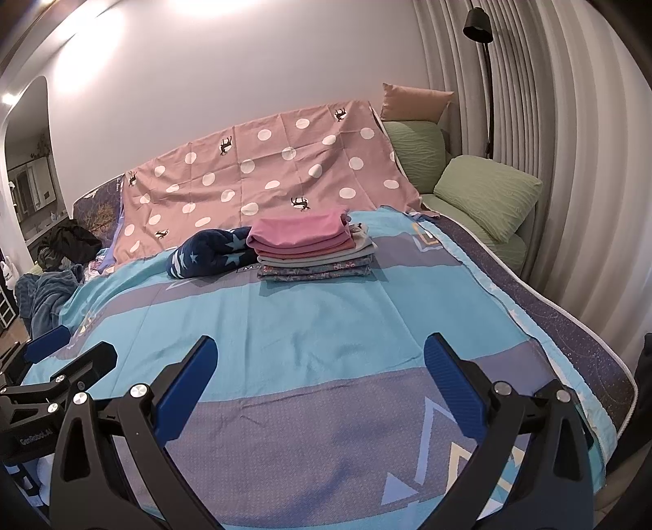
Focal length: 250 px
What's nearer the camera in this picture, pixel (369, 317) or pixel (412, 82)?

pixel (369, 317)

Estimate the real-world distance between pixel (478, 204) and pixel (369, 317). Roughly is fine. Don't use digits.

seventy-five centimetres

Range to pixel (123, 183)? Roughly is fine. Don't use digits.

one hundred four centimetres

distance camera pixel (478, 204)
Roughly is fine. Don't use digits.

eighty-one centimetres

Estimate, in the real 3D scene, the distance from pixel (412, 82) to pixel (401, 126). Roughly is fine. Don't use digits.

forty centimetres

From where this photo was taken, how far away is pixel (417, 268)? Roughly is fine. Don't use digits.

fifty-one centimetres

